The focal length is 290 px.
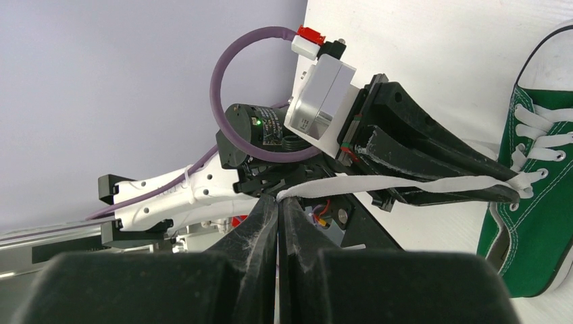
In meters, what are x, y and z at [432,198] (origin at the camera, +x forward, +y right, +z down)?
(0.242, 0.124, 0.031)

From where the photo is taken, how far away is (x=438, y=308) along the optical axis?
1.17 inches

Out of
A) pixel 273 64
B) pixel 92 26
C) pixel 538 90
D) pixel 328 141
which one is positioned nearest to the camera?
pixel 328 141

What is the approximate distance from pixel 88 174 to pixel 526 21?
33.67 inches

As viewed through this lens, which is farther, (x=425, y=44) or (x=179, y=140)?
(x=179, y=140)

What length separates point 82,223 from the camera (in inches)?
29.53

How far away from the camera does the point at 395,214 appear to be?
46.9 centimetres

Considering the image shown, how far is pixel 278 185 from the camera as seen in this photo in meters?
0.332

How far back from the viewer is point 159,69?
64.9 centimetres

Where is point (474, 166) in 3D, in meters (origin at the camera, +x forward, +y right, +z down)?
(0.207, 0.136, 0.004)

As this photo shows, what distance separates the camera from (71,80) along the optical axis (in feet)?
1.947

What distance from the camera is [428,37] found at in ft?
1.245

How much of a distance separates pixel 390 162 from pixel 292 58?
618 millimetres

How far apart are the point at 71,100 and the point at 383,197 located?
0.665 m

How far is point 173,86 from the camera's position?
2.235 ft

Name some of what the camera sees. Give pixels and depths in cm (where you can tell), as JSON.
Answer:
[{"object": "lace", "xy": [405, 182]}, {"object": "purple cable", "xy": [215, 82]}, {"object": "shoe", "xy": [534, 236], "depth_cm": 25.5}]

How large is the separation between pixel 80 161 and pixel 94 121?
0.371 feet

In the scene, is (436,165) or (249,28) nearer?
(436,165)
